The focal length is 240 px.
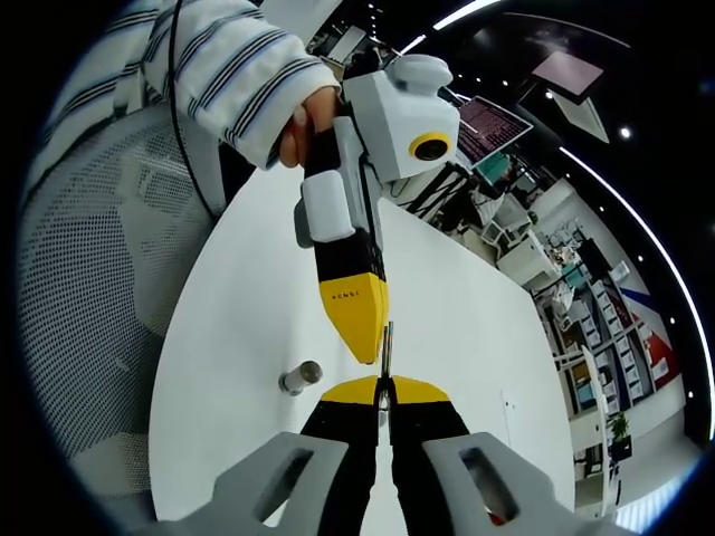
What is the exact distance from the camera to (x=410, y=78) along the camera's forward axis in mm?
105

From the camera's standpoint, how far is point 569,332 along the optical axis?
10.706ft

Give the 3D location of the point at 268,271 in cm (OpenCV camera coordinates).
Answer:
(-12.8, -0.2, 27.1)

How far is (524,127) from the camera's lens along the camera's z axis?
1.473 feet

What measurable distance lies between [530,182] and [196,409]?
6.397 metres

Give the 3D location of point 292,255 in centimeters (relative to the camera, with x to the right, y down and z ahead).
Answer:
(-10.9, -2.5, 30.8)

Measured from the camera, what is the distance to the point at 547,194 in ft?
14.554

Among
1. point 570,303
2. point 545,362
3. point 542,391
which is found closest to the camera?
point 542,391

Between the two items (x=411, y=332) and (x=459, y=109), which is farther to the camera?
(x=459, y=109)

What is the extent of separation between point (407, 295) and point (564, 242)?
577.8 cm

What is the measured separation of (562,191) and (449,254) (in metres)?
6.016

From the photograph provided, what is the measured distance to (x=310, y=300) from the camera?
285 millimetres

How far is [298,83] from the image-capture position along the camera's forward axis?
0.111m

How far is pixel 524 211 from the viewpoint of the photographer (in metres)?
2.530

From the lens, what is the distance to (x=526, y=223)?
2.842m

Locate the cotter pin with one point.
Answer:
(388, 345)

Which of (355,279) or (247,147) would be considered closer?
(355,279)

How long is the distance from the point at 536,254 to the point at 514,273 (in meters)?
0.439
